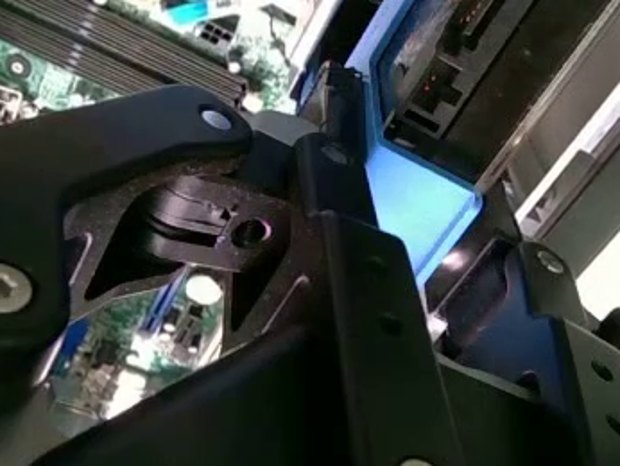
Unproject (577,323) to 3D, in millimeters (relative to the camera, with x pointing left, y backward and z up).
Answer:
(-43, -112, -15)

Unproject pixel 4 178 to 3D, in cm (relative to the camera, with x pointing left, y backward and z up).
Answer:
(3.3, -7.9, 0.6)

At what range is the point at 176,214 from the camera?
0.10 m

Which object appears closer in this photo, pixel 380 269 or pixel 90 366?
pixel 380 269

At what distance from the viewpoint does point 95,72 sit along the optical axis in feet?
1.12

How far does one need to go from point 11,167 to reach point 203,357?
373 mm

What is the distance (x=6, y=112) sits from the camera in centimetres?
35.6

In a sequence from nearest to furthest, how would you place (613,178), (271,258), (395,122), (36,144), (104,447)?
(104,447), (36,144), (271,258), (395,122), (613,178)

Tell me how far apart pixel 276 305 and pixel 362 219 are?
1.7cm

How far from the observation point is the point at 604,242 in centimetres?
20.4

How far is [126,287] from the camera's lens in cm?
10.3

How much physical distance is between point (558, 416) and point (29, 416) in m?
0.06

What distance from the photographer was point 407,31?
0.15 m

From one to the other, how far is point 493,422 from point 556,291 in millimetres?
39

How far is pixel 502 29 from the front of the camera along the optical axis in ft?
0.43

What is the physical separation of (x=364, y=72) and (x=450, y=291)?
56mm

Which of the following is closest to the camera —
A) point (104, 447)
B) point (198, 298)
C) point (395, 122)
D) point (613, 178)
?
point (104, 447)

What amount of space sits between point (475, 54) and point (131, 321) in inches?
13.65

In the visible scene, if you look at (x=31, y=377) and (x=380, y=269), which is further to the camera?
(x=380, y=269)

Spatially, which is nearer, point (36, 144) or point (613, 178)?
point (36, 144)

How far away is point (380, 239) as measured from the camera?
0.10 meters

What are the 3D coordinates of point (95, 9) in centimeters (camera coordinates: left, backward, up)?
(9.6, -32.1, 10.1)

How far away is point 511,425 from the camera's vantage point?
0.09m
